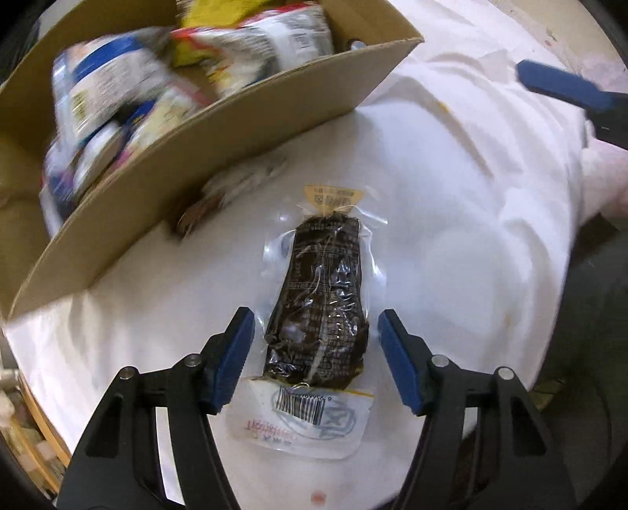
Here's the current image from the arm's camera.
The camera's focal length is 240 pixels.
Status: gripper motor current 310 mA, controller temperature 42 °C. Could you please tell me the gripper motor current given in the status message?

310 mA

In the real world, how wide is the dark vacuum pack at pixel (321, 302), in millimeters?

43

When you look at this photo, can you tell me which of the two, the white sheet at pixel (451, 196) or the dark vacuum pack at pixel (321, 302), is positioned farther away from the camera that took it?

white sheet

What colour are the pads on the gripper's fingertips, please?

Dark blue

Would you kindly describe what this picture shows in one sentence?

A gripper with two fingers is positioned around a clear plastic package with dark contents lying on a cloth, beside a cardboard box holding several colourful packets.

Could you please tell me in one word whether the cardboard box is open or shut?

Open

